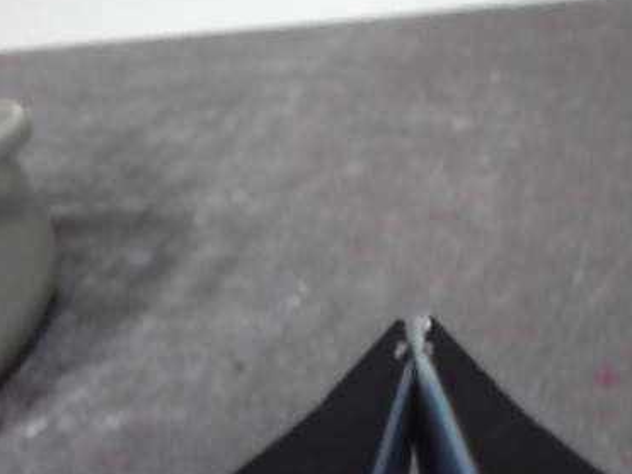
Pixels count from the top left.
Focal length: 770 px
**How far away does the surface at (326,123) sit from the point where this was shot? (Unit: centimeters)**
56.5 cm.

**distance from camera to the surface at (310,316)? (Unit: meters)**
0.373 m.

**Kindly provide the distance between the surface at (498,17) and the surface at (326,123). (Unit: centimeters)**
24.0 cm.

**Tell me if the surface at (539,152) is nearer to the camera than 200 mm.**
No.

